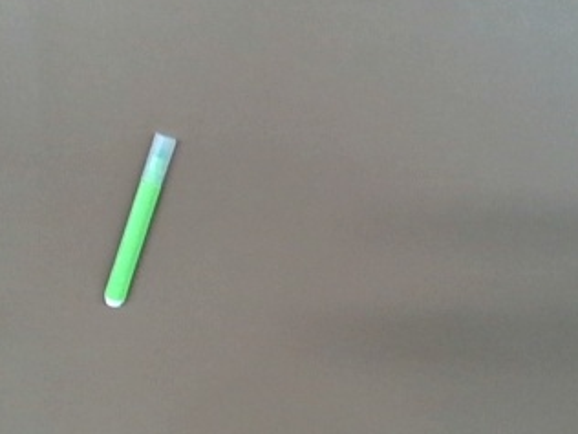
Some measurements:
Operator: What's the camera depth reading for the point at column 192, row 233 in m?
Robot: around 0.518 meters
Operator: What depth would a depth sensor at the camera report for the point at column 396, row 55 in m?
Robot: around 0.502 meters
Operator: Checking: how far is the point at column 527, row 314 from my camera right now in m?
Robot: around 0.555 meters
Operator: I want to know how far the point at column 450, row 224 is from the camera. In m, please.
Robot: around 0.534 meters
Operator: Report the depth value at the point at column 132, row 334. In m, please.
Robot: around 0.533 meters
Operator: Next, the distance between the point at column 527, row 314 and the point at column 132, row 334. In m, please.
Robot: around 0.302 meters
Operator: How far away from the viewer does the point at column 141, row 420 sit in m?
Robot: around 0.550 meters
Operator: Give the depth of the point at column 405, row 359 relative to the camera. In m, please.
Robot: around 0.556 meters
